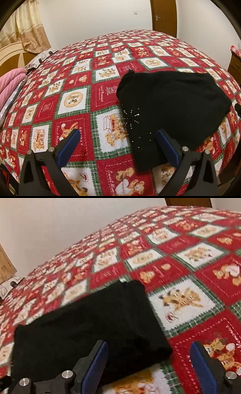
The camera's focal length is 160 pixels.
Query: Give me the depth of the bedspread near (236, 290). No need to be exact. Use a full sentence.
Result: The bedspread near (236, 290) lies at roughly 18 centimeters from the camera.
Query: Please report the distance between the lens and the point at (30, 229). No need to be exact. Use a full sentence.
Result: In camera coordinates, the point at (30, 229) has a depth of 200 centimeters.
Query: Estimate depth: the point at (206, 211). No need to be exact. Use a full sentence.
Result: The point at (206, 211) lies at roughly 54 centimeters from the camera.
